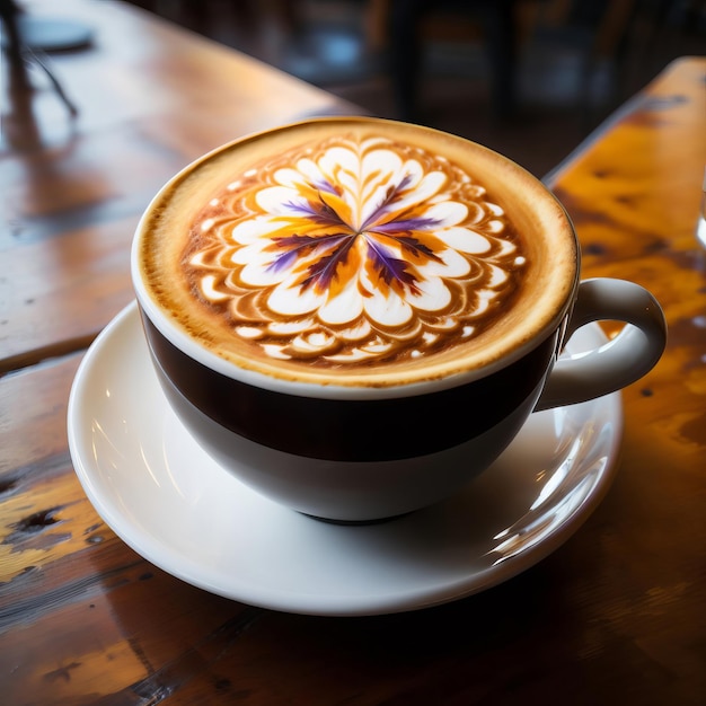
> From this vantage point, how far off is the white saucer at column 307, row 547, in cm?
32.9 cm
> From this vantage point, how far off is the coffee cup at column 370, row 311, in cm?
31.8 cm
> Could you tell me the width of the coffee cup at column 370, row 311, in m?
0.103 m
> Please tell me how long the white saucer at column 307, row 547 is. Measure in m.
0.135 m
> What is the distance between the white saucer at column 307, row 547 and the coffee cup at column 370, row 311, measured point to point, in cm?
6.5 cm
